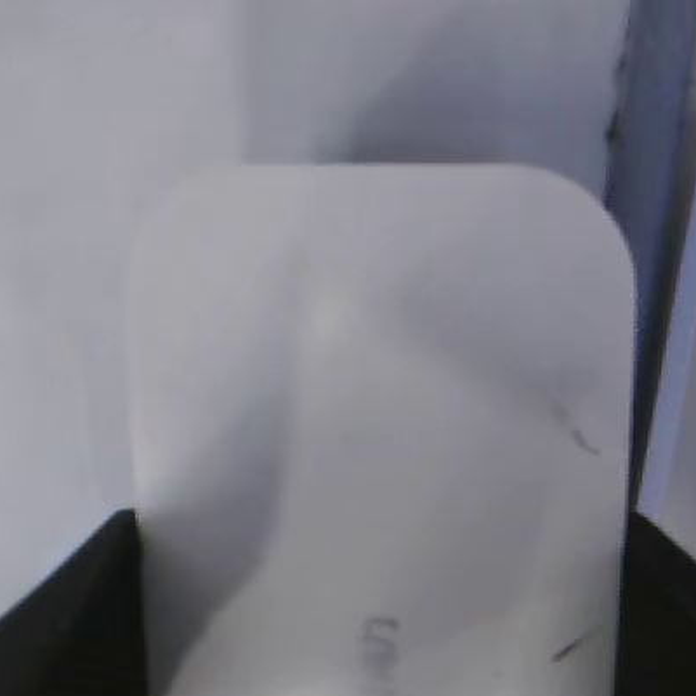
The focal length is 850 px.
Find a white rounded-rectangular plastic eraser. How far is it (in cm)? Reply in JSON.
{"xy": [382, 519], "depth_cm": 10.3}
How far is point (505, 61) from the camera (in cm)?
13.2
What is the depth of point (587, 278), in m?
0.097
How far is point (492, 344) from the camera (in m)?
0.099
